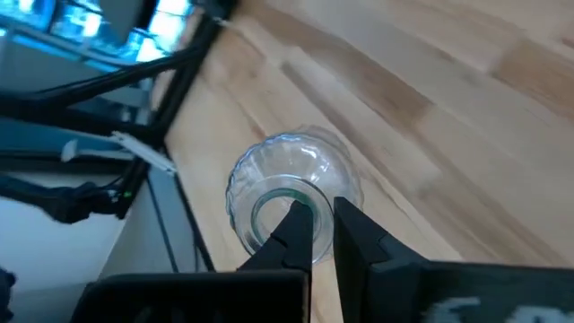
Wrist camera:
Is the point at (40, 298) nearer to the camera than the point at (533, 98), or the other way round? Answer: the point at (533, 98)
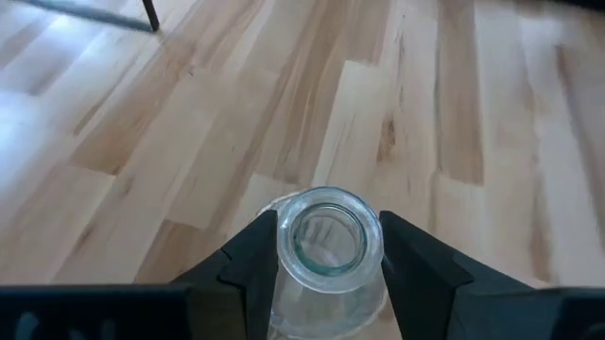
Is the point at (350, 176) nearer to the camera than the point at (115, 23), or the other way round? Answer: the point at (350, 176)
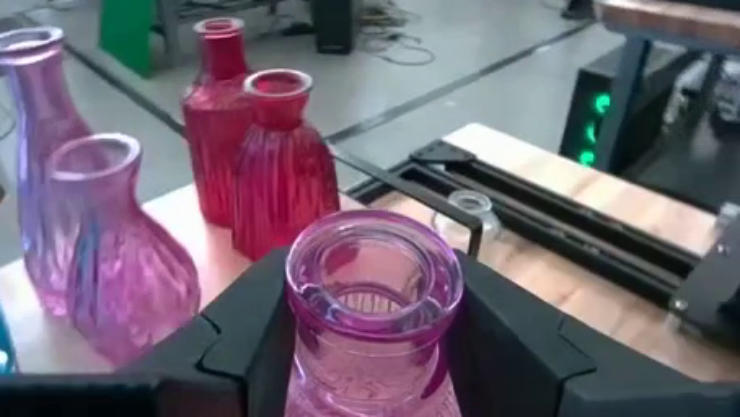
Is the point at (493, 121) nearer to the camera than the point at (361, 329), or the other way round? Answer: the point at (361, 329)
